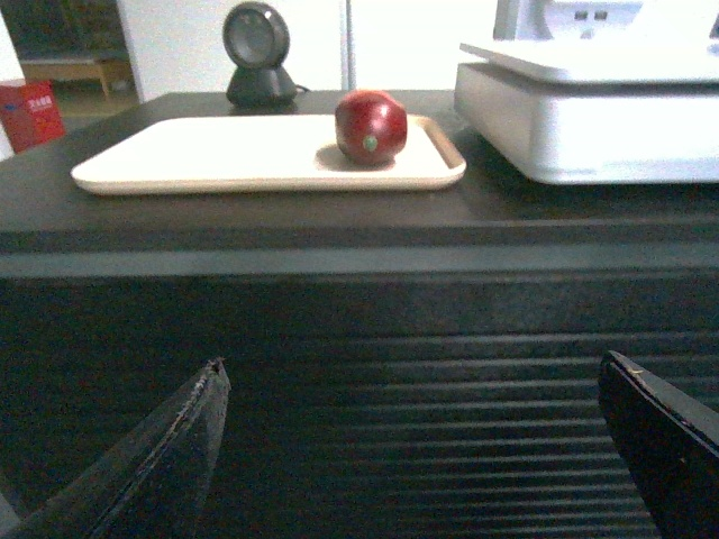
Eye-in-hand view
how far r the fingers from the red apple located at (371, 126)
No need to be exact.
roughly 11 in
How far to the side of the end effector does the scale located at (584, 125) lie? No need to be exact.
From here, 5 in right.
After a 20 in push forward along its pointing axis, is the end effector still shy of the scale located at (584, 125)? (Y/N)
N
